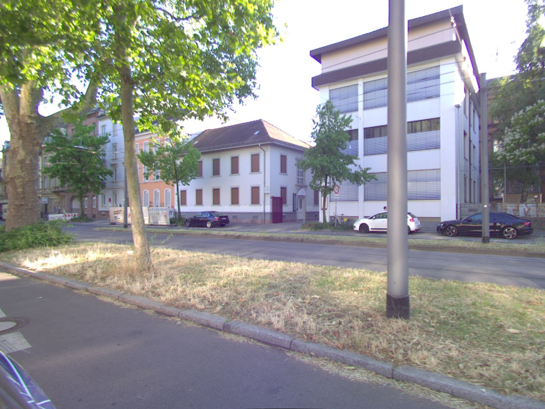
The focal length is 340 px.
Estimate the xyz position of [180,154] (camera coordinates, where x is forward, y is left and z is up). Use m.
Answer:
(34.79, 9.31, 4.90)

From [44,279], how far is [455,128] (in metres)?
25.8

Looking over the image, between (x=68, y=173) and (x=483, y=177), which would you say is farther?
(x=68, y=173)

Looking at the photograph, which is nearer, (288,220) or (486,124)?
(486,124)

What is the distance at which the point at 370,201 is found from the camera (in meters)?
27.7

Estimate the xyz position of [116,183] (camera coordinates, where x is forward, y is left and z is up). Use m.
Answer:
(50.24, 22.61, 2.89)

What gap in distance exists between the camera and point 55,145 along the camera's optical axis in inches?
1766

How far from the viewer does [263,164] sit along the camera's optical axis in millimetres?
34189

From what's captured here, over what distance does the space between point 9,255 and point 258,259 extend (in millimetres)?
7573

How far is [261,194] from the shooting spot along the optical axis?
1351 inches

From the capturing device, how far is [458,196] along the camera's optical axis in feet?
81.1

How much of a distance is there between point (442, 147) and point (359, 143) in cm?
643

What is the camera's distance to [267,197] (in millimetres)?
33833

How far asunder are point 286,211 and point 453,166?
17.1 m

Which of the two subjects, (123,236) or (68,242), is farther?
(123,236)

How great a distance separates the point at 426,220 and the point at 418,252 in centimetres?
1474

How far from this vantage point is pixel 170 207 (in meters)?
42.9

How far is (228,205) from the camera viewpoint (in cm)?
3698

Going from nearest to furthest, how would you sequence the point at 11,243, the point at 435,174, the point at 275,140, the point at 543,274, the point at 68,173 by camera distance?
1. the point at 543,274
2. the point at 11,243
3. the point at 435,174
4. the point at 275,140
5. the point at 68,173

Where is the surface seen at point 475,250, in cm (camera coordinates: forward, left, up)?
(1114, -680, -148)

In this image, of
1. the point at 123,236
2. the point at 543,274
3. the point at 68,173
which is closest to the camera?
the point at 543,274

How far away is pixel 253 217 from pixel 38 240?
23762mm

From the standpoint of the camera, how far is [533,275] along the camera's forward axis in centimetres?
762
